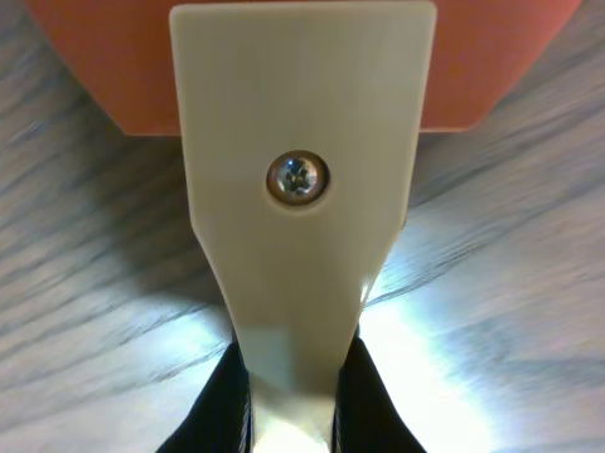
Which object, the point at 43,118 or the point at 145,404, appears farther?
the point at 145,404

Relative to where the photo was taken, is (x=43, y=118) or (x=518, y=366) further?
(x=518, y=366)

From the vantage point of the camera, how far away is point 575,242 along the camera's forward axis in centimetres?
8.8

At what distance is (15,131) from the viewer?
70 mm

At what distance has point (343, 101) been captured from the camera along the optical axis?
0.176ft

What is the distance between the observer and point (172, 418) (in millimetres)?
107

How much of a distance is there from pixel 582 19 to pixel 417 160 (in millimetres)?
32

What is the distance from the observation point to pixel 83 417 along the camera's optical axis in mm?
105

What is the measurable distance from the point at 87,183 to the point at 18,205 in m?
0.02

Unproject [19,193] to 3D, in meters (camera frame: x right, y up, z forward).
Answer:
(-0.056, 0.007, 0.076)

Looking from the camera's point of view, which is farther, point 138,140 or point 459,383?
point 459,383

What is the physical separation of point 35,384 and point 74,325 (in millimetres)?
25

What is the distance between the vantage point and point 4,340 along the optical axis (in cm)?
9.2

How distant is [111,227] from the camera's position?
0.08 metres

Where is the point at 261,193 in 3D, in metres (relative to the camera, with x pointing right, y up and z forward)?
(-0.006, 0.005, 0.058)

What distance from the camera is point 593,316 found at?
3.84 inches

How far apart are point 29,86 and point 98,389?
7.5 centimetres
